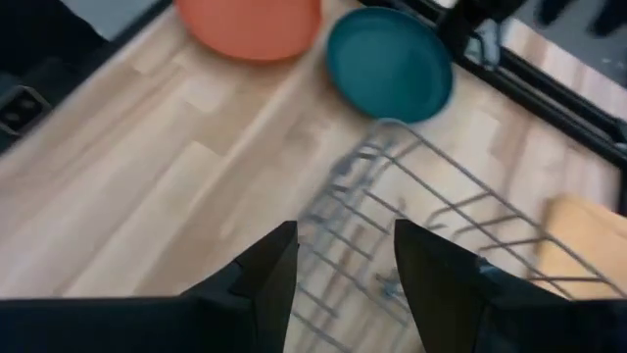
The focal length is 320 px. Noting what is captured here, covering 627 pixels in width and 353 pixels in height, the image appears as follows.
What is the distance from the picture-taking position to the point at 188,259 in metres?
0.33

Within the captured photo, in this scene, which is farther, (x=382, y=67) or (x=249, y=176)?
(x=382, y=67)

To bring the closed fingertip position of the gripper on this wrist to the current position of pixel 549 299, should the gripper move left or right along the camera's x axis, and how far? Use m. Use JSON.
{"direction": "right", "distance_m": 0.031}

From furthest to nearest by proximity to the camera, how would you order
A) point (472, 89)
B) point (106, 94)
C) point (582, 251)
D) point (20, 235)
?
point (472, 89) → point (582, 251) → point (106, 94) → point (20, 235)

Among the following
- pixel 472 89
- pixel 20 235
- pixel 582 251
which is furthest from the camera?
pixel 472 89

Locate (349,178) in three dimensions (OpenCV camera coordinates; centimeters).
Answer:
(4.3, 0.0, 40.3)

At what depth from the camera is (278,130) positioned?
1.321ft

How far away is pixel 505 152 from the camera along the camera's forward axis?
1.570ft

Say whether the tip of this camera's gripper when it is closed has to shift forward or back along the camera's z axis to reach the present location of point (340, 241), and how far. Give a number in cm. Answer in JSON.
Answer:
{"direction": "forward", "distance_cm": 26.6}

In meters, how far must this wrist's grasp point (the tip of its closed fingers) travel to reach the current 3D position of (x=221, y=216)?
0.27

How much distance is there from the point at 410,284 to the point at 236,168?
0.31 meters

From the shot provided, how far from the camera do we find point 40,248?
0.30m

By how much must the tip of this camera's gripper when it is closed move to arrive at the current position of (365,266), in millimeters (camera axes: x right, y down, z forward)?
(49, 84, 263)

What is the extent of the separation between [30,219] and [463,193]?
503 millimetres

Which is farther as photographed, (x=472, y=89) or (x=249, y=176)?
(x=472, y=89)

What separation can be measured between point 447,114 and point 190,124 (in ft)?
1.19

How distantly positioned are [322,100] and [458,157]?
0.21 m

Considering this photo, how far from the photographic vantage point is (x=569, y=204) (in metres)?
0.45

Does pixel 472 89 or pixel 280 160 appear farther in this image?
pixel 472 89

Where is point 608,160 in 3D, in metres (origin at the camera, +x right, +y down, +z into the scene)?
(0.486, -0.031, 0.519)

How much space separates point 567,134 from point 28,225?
29.15 inches

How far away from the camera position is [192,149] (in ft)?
1.22

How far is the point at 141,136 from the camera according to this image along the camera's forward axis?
36.1 centimetres

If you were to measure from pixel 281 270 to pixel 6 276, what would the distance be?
1.159 feet

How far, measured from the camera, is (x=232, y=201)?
36.1 cm

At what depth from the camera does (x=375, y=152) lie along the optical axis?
1.402 feet

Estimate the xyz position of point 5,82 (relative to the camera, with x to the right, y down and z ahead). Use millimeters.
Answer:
(-290, -90, 295)
